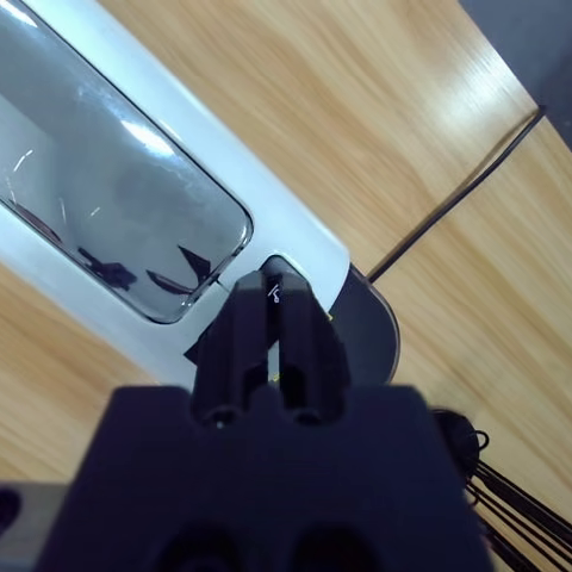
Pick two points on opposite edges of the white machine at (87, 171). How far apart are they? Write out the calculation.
Real size ≈ 8.5 cm
Edge pixels: (7, 265), (171, 75)
Size in the image = √((171 - 7)² + (265 - 75)²) = 251 px
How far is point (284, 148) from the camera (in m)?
0.33
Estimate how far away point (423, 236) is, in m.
0.36
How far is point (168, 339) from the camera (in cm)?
12.1
